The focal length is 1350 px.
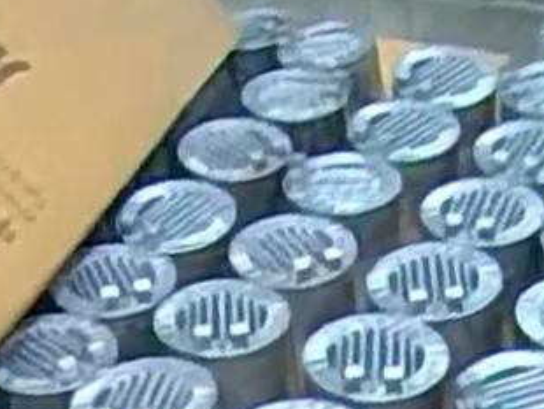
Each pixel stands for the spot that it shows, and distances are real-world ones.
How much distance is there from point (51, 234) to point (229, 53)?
338 mm

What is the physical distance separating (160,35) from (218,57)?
0.054 metres

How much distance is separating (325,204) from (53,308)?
217 millimetres

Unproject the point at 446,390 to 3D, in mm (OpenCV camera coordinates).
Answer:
(100, 106, 768)

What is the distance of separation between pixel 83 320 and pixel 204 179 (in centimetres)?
17.4

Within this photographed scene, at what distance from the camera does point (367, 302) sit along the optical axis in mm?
858

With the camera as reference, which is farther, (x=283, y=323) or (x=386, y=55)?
(x=386, y=55)

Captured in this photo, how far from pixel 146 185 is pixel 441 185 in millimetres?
218

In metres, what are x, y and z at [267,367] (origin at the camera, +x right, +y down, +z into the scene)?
(-0.003, 0.099, 0.812)

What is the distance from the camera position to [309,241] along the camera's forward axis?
93.1 cm

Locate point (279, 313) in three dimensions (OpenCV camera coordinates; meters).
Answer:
(0.005, 0.069, 0.855)

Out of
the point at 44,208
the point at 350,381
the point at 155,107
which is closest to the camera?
the point at 350,381

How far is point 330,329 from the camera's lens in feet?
2.733

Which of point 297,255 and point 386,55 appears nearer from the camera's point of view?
point 297,255

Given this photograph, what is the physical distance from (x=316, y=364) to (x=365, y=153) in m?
0.255

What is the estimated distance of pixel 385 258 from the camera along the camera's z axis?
0.902 metres

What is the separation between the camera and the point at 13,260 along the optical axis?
87.0cm

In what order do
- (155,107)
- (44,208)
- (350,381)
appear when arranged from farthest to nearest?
(155,107)
(44,208)
(350,381)

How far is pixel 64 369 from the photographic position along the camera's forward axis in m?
0.820

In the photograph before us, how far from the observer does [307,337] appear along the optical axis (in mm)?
830

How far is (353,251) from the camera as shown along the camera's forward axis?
92.2 centimetres

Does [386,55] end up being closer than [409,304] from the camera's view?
No

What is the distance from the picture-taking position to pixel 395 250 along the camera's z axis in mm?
908
